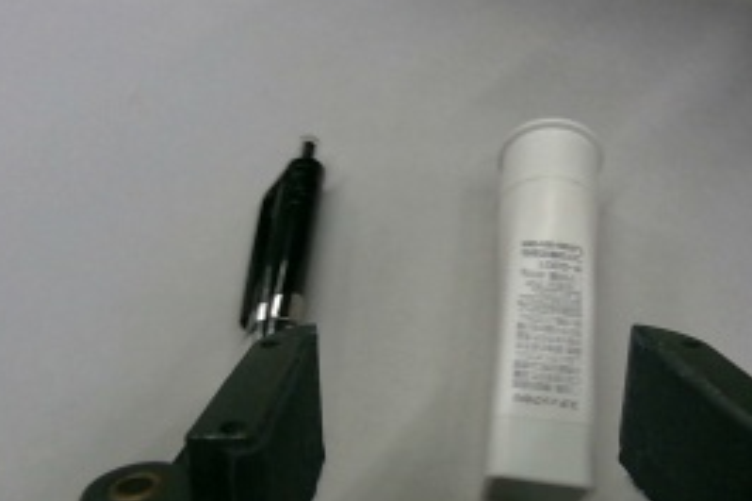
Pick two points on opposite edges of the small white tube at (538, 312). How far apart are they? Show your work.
Real size ≈ 1.9 cm
Edges: (503, 311), (593, 315)
Apparent size = √((593 − 503)² + (315 − 311)²) = 90 px
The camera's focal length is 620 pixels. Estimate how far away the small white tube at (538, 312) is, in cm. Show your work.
Distance = focal length × real size / apparent size = 620 × 1.9 / 90 = 13.1 cm
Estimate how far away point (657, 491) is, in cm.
8.7
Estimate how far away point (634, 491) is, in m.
0.130
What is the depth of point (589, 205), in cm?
14.1
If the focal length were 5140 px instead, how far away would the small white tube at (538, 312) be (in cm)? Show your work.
Distance = focal length × real size / apparent size = 5140 × 1.9 / 90 = 108.5 cm
